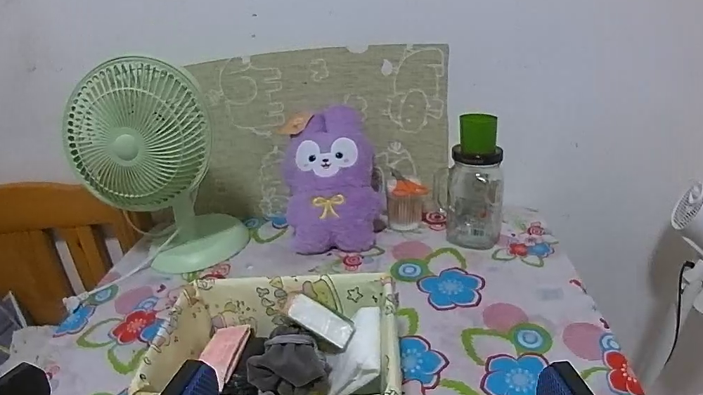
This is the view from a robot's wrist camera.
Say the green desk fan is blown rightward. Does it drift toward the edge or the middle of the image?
the middle
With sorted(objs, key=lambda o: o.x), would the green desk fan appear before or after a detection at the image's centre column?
before
